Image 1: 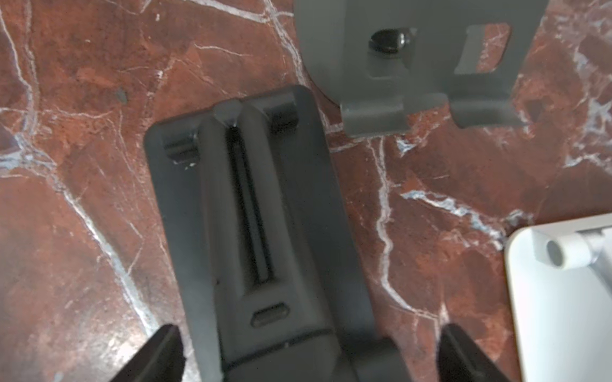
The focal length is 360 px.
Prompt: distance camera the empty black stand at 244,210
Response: 4.1 inches

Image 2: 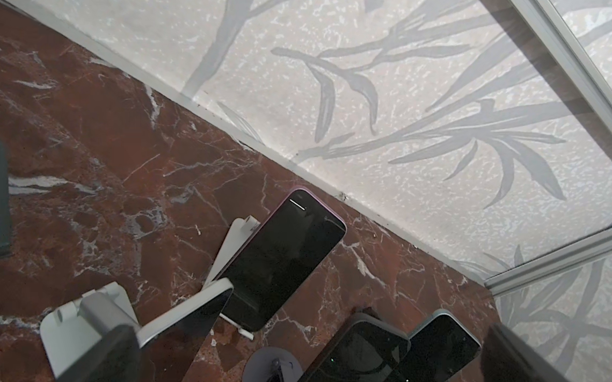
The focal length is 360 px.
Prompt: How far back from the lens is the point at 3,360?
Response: 11.0 inches

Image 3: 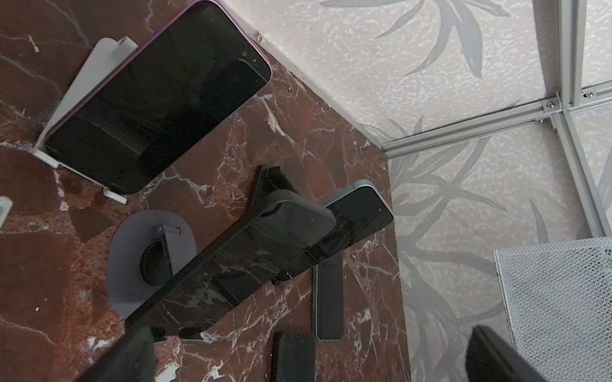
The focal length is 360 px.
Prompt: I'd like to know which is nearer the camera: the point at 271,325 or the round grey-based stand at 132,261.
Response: the round grey-based stand at 132,261

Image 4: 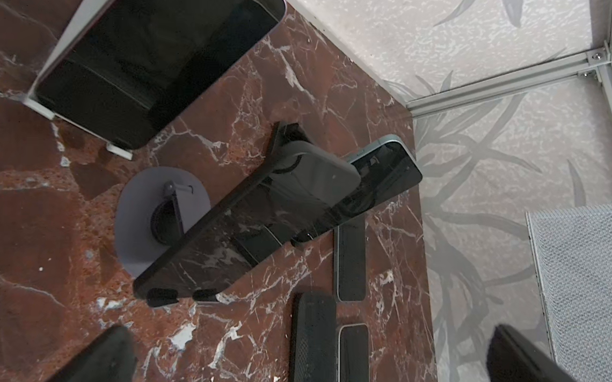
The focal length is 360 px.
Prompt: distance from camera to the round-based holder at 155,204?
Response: 11.2 inches

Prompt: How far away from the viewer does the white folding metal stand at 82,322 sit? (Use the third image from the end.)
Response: 11.8 inches

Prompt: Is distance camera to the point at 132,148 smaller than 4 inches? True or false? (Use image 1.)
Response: false

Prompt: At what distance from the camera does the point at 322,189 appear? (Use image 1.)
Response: 5.8 inches

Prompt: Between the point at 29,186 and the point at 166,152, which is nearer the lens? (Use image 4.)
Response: the point at 29,186

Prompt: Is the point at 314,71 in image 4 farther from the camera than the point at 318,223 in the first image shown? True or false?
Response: true

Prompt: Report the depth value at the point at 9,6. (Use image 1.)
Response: 5.8 inches

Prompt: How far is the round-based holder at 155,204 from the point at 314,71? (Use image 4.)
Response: 11.8 inches

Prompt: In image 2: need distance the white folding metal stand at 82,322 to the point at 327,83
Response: 15.1 inches

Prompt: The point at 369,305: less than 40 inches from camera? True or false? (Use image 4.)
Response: true

